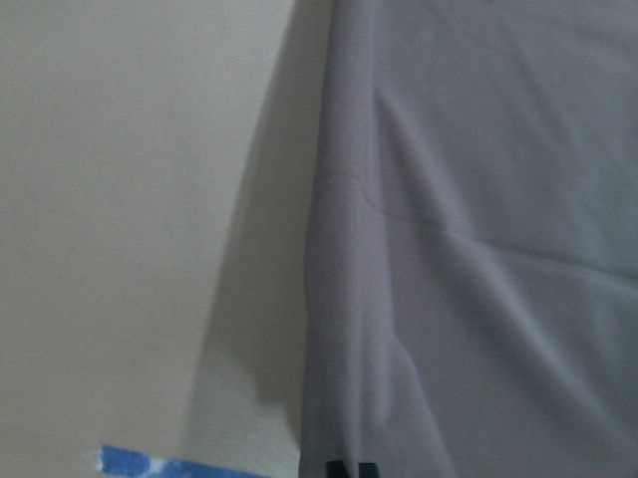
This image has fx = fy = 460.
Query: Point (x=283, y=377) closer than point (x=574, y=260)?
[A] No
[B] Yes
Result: B
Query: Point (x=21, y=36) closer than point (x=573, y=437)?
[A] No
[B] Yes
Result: B
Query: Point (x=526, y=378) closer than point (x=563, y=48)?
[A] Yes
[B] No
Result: A
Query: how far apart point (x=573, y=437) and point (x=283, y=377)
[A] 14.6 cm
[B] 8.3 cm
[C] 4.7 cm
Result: A
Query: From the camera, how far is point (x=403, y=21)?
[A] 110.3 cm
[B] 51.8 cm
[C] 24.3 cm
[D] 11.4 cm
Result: C
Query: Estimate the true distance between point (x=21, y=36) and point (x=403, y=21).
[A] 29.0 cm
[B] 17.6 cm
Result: B
